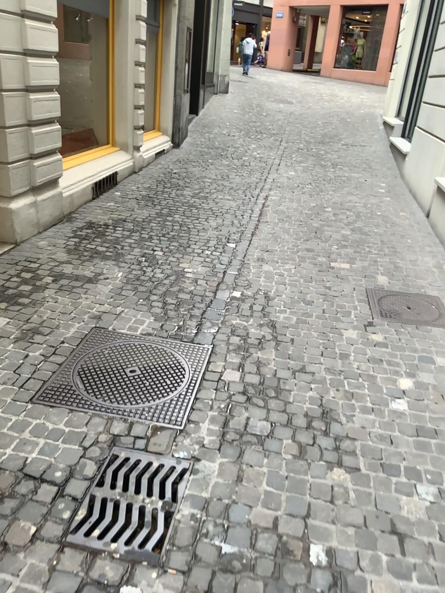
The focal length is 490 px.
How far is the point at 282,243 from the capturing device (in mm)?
4953

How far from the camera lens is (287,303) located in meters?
3.78

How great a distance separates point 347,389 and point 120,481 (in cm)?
138

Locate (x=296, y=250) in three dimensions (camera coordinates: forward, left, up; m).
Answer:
(4.80, -0.73, 0.39)

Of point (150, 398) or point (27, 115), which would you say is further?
point (27, 115)

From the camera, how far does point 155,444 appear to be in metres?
2.33

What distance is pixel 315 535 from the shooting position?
6.30ft

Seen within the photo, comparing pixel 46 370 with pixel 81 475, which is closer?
pixel 81 475

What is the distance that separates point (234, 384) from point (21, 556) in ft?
4.52

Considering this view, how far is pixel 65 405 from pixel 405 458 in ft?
5.56

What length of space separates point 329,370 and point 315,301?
0.95m

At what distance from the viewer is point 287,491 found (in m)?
2.11

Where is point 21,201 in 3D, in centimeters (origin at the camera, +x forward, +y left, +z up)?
(436, 178, 78)

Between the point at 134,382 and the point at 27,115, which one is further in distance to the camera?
the point at 27,115

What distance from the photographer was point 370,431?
2.51 m

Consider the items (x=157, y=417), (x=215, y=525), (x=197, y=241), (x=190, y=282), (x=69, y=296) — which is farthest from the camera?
(x=197, y=241)

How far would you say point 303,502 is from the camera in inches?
81.2

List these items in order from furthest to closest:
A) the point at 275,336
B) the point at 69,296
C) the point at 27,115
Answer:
the point at 27,115 → the point at 69,296 → the point at 275,336

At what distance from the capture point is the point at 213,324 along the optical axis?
3.43m

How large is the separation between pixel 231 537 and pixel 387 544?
601 millimetres

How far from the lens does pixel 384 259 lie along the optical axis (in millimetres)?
4734

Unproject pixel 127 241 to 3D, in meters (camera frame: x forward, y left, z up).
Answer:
(4.66, 0.89, 0.47)

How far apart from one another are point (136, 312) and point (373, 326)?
1.69m
